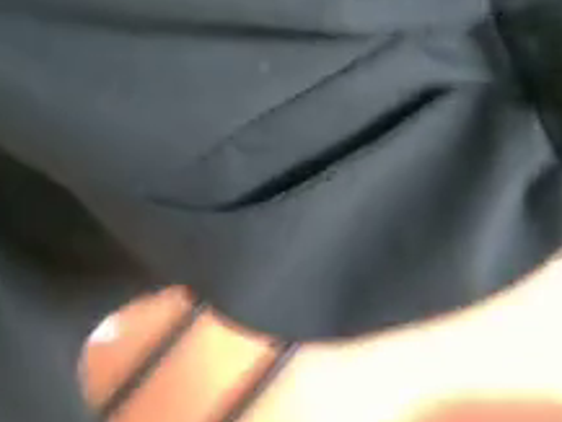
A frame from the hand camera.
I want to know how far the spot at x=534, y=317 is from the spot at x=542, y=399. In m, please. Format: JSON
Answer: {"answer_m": 0.13}
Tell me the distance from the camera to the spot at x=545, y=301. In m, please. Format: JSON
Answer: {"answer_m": 1.37}
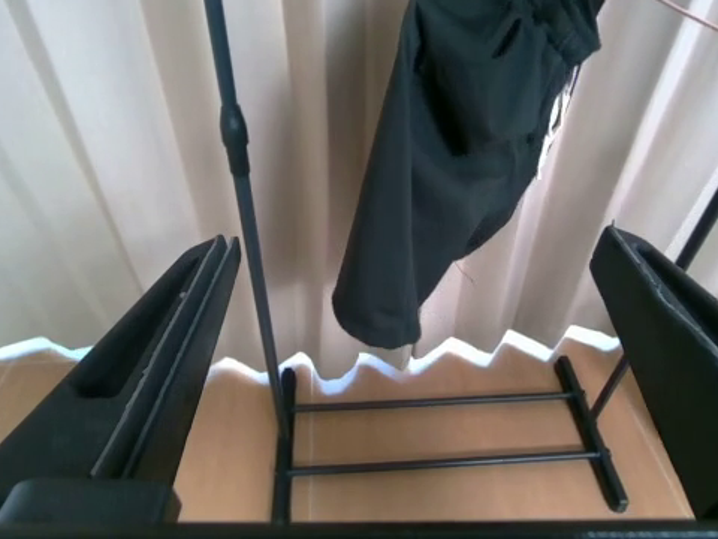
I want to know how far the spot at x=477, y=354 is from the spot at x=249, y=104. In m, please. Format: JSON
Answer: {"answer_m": 0.94}
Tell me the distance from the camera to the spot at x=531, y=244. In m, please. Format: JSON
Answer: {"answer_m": 1.22}
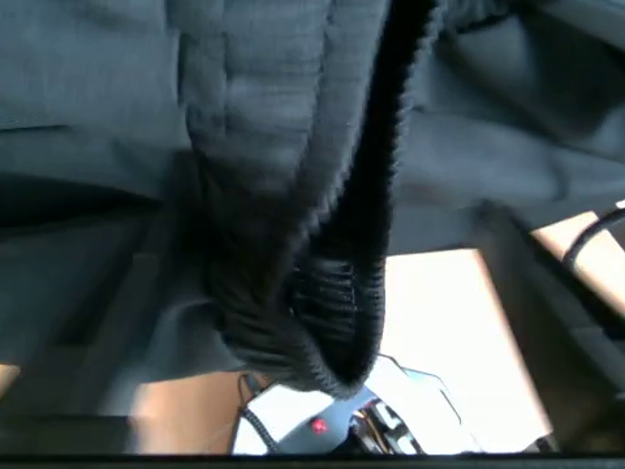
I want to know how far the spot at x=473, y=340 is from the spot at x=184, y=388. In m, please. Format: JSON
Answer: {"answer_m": 0.90}
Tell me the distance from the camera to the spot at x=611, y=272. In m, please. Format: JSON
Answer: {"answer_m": 1.46}
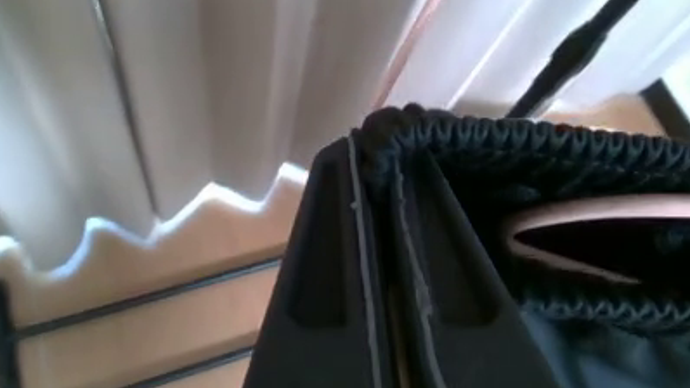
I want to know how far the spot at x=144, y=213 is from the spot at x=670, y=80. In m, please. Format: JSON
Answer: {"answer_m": 1.46}
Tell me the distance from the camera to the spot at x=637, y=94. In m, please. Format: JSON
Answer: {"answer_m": 1.73}
